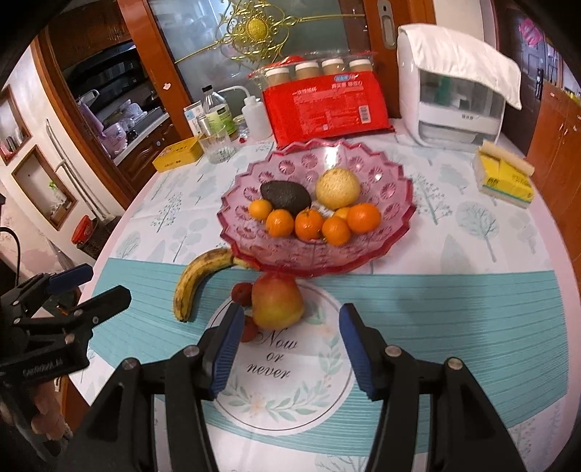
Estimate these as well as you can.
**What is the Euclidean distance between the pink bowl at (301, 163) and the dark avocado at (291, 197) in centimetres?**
10cm

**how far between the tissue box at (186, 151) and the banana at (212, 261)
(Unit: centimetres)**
44cm

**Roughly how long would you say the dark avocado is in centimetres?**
8cm

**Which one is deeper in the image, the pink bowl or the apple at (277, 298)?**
the pink bowl

